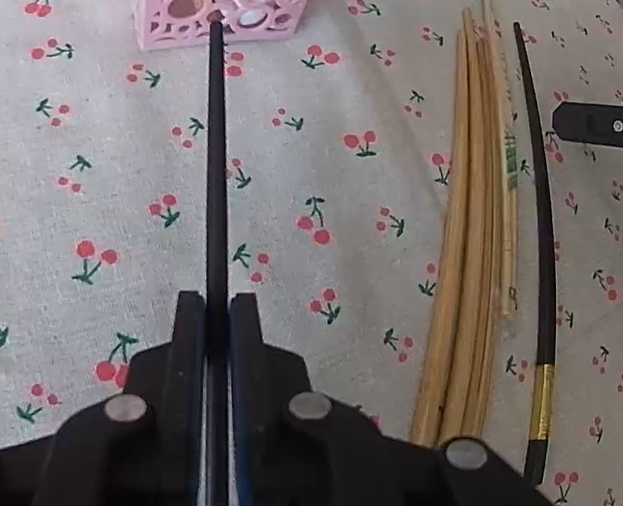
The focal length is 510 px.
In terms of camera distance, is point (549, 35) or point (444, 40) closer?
point (444, 40)

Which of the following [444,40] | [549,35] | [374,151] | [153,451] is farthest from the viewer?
[549,35]

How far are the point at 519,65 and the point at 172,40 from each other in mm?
194

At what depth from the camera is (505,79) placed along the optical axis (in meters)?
0.251

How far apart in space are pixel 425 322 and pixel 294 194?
0.233 feet

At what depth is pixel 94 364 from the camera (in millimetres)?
150

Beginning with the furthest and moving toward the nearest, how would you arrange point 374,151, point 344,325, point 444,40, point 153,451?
point 444,40, point 374,151, point 344,325, point 153,451

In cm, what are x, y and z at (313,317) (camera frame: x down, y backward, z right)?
(2.3, -18.0, 0.1)

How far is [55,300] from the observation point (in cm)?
15.1

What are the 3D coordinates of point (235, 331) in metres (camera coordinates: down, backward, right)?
(0.016, -0.105, -0.015)

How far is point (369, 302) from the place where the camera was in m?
0.189

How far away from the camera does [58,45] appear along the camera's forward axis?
0.572 ft

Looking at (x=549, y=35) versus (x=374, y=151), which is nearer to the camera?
(x=374, y=151)

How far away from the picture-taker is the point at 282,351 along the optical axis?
10.3cm

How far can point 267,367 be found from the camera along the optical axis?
0.095 meters

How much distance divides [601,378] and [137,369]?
0.218 meters

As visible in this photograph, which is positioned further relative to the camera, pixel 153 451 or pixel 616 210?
pixel 616 210

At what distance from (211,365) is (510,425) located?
0.455 feet

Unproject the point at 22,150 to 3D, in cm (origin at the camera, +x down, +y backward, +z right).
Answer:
(-3.5, -15.9, -10.3)

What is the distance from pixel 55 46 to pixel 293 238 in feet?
0.403

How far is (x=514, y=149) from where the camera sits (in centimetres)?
23.1

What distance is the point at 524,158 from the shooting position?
23.9 cm

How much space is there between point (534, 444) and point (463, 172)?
0.124m
